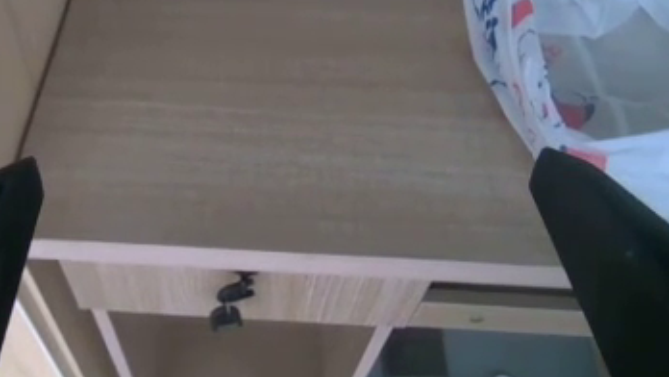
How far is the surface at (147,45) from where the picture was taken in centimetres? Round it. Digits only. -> 54
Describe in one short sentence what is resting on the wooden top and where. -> A white plastic bag with red and blue print is on the right side of the wooden top.
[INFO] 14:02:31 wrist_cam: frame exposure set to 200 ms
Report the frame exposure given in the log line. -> 200 ms
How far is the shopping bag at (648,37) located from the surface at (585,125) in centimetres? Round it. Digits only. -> 14
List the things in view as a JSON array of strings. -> ["wooden furniture top", "drawer front", "small dark object hanging at the drawer front", "printed plastic bag", "gripper jaws"]
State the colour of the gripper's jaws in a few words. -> The jaws are black.
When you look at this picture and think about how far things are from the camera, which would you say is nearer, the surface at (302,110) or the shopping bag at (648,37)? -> surface at (302,110)
